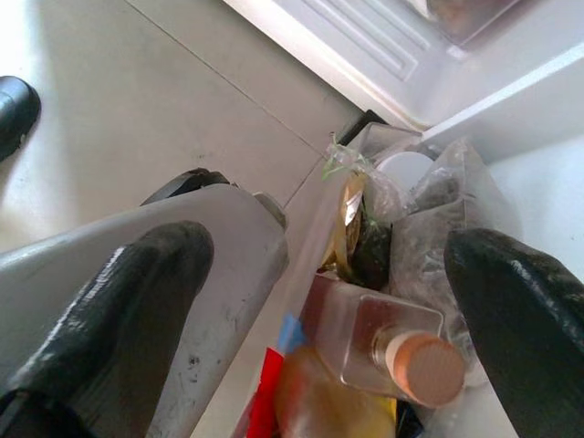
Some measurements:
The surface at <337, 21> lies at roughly 48.4 cm from the camera.
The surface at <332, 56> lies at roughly 51.0 cm from the camera.
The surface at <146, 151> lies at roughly 55.0 cm from the camera.
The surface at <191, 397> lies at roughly 10.6 cm from the camera.
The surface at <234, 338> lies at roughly 12.9 cm from the camera.
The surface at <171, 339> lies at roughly 8.1 cm from the camera.
